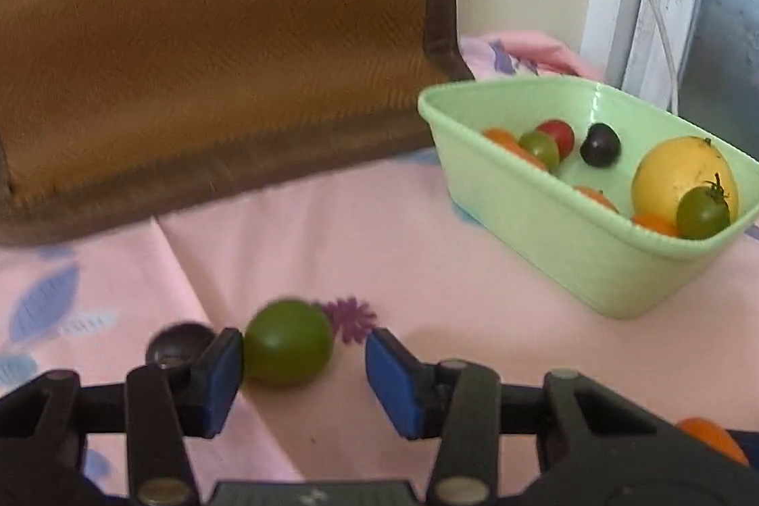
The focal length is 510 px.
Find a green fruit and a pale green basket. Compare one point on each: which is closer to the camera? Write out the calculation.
Green fruit: at (290, 337), depth: about 14.9 cm
Pale green basket: at (613, 264), depth: about 17.0 cm
Compare the depths: 14.9 < 17.0
Answer: green fruit
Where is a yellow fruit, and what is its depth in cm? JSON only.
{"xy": [677, 166], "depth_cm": 20.3}
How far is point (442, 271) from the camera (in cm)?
21.8
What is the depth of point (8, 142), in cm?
27.9
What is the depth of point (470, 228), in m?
0.246
